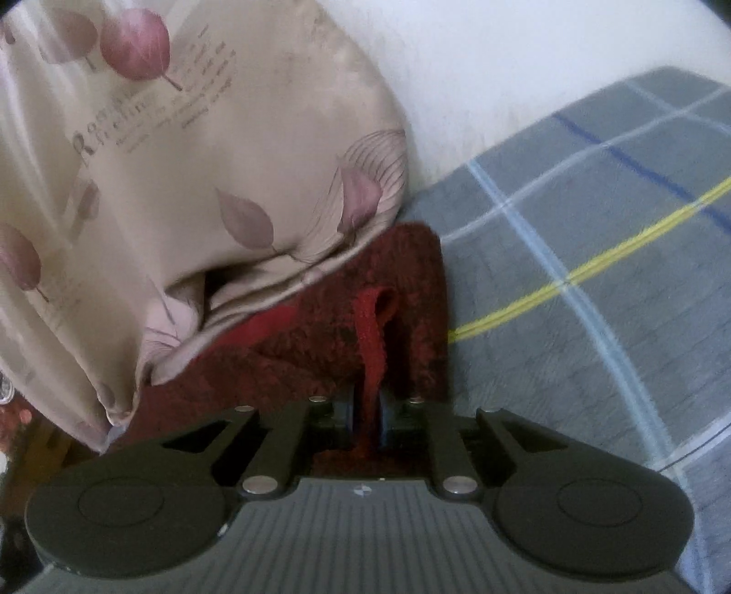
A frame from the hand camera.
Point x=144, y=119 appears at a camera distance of 264 mm.
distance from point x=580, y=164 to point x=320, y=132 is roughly 239 mm
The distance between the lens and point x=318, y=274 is 341 mm.
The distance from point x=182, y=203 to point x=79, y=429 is 1072 mm.
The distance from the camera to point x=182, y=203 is 318 mm.
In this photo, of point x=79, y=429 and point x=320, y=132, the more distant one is point x=79, y=429.
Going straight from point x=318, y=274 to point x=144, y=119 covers 258 mm.
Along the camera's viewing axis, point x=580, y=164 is 195 mm out.
